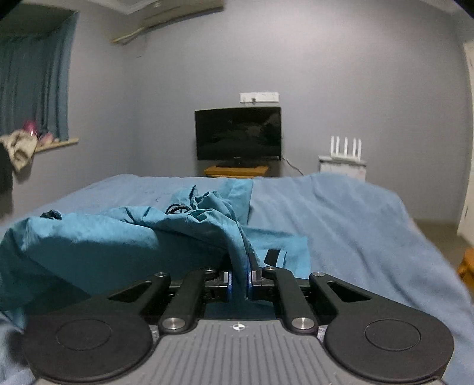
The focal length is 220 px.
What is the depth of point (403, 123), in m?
1.633
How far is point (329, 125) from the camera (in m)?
1.882
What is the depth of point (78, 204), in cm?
93.5
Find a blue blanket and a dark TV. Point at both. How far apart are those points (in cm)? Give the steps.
Blue blanket: at (339, 222), depth ~ 68.8 cm
Dark TV: at (238, 133), depth ~ 195.4 cm
Gap across the image ~ 77.2 cm
Depth gap = 195.4 - 68.8 = 126.6 cm
Straight-line distance = sqrt(gap across the image**2 + depth gap**2) = sqrt(77.2**2 + 126.6**2) = 148.3 cm
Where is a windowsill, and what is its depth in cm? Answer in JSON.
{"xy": [59, 144], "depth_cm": 158.5}
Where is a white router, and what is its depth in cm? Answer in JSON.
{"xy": [344, 146], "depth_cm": 189.7}
